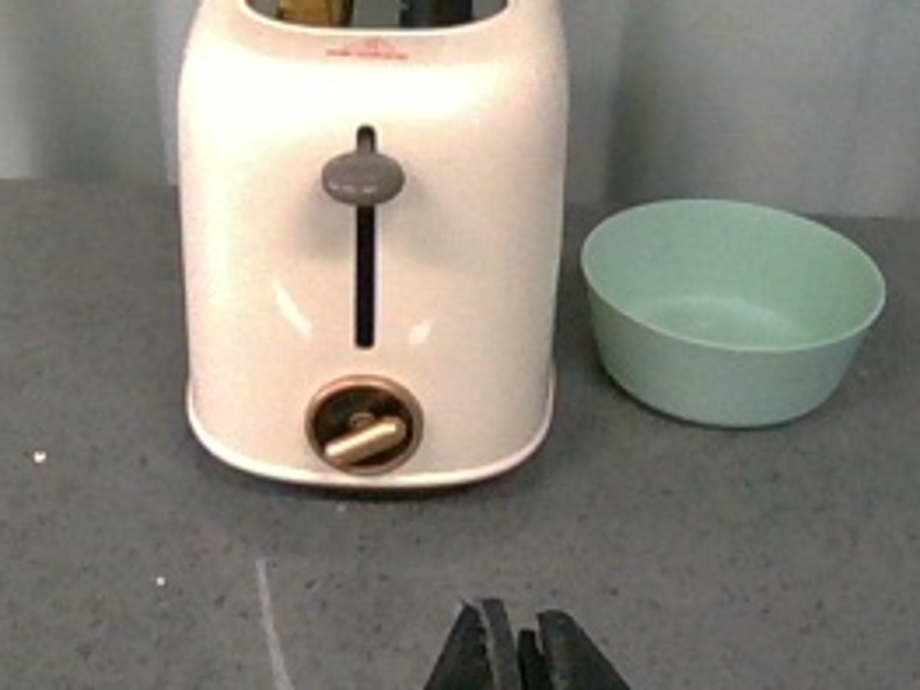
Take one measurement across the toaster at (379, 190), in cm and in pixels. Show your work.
Physical size ≈ 12.2 cm
Edge pixels: (183, 190), (561, 190)
Size in pixels = 561 − 183 = 378 px
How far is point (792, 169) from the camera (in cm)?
70.4
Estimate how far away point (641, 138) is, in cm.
71.4
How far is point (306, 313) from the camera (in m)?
0.454
